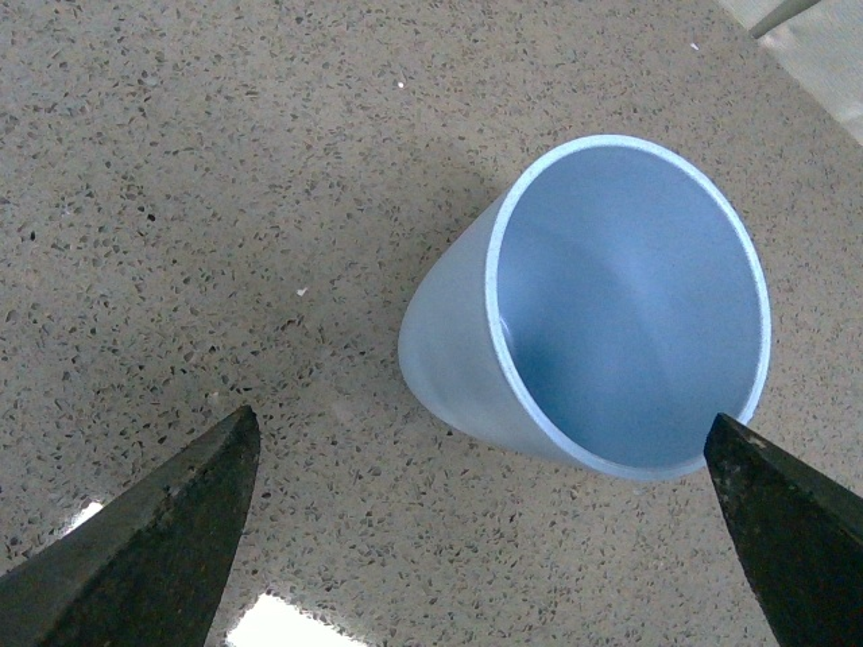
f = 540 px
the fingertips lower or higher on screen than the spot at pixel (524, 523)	Higher.
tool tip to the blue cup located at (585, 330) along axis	0.08 m.
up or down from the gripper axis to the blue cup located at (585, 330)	Down.
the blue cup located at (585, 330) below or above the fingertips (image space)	Above.
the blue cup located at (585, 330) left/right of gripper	Right.
